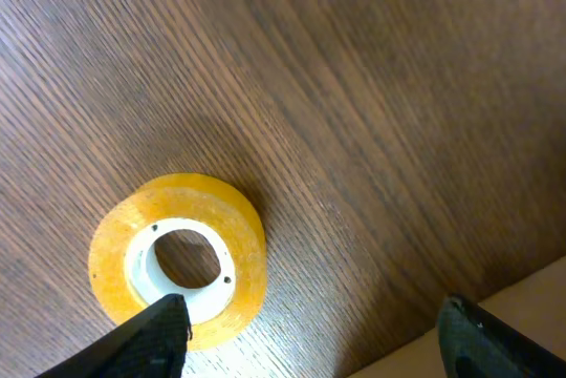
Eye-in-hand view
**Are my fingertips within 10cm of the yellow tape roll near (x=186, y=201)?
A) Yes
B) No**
A

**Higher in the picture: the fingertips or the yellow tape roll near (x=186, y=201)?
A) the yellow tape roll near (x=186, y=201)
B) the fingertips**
A

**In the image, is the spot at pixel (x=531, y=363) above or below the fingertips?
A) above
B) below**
B

